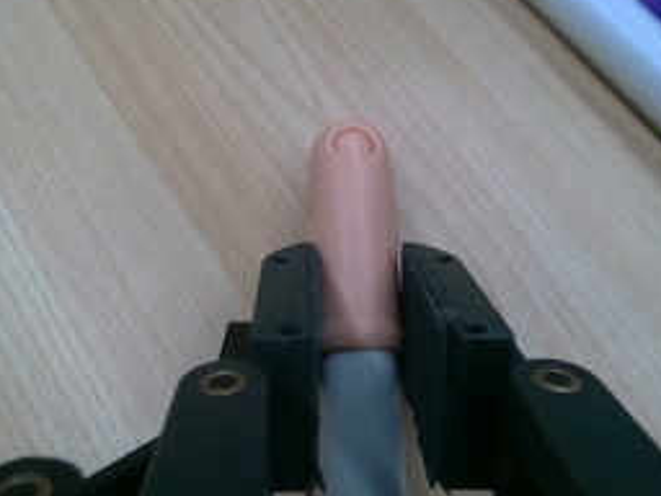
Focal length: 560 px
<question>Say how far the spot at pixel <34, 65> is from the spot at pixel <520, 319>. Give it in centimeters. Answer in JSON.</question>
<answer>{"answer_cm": 12.6}</answer>
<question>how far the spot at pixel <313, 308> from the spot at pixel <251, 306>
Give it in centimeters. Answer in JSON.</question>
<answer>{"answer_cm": 3.7}</answer>
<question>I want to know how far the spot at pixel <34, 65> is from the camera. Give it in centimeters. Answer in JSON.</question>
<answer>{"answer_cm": 13.2}</answer>
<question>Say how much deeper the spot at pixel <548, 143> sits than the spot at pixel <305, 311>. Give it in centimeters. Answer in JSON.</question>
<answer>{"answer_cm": 5.3}</answer>
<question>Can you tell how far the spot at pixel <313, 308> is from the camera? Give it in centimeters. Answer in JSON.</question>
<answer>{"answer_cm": 8.0}</answer>
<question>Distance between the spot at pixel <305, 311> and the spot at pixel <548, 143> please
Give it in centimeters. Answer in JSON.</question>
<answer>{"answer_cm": 8.3}</answer>
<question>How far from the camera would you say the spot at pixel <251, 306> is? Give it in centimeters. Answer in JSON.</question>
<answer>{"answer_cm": 11.5}</answer>
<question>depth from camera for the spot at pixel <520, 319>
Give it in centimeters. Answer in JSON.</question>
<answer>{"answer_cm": 11.7}</answer>
